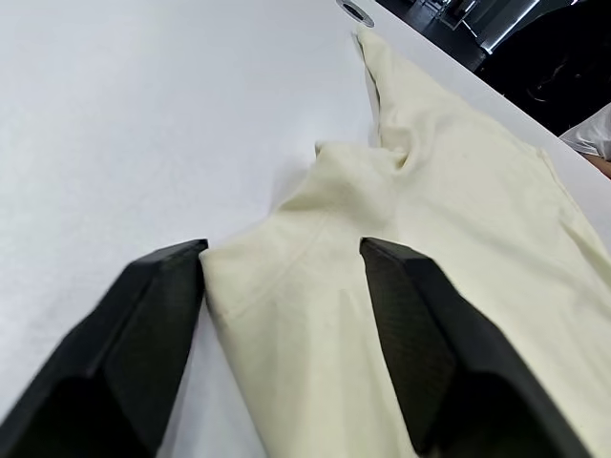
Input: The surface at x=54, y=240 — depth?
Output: That's 8.6 centimetres.
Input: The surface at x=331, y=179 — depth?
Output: That's 12.6 centimetres.
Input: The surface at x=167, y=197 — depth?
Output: That's 10.9 centimetres.
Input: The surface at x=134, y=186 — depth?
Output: That's 10.5 centimetres.
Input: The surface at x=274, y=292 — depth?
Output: That's 9.7 centimetres.
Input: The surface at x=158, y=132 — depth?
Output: That's 12.2 centimetres.
